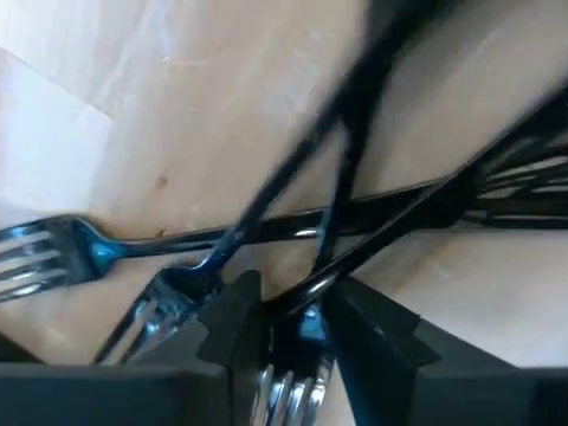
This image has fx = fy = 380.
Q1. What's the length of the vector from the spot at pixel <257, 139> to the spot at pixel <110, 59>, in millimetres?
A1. The direct distance between the spot at pixel <257, 139> and the spot at pixel <110, 59> works out to 40mm.

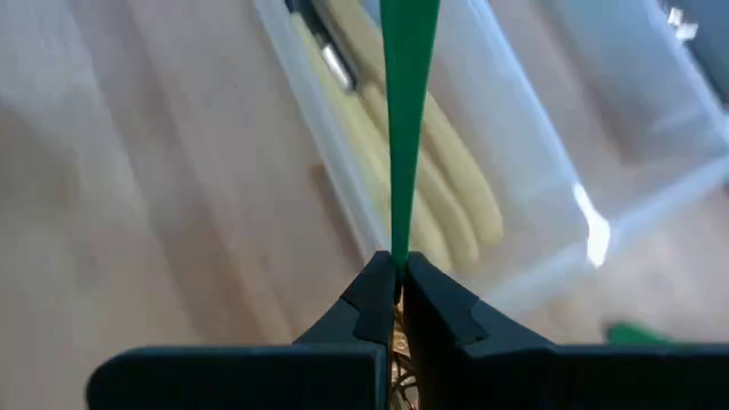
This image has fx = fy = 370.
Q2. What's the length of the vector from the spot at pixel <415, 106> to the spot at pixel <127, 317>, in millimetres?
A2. The direct distance between the spot at pixel <415, 106> and the spot at pixel <127, 317> works out to 183mm.

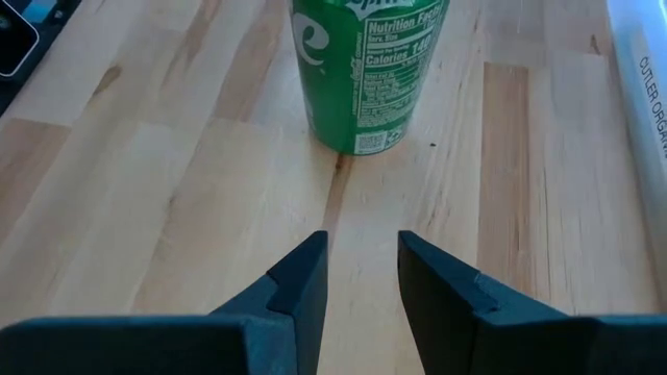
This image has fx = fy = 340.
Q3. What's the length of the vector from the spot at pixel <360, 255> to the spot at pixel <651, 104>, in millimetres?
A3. The direct distance between the spot at pixel <360, 255> and the spot at pixel <651, 104> works out to 192mm.

